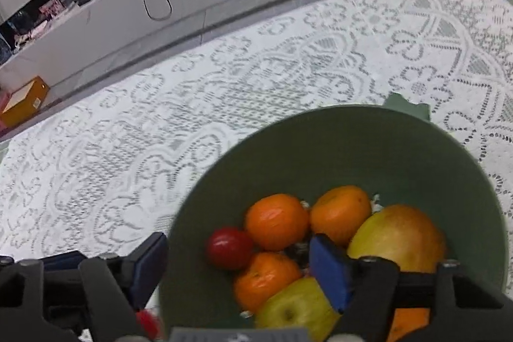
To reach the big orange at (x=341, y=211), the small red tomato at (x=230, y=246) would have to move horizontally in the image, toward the right.
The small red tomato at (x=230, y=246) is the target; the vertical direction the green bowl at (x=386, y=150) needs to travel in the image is down.
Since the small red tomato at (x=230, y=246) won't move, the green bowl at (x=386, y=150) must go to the left in the image to meet it.
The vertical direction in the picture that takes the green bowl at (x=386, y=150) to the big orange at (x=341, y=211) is down.
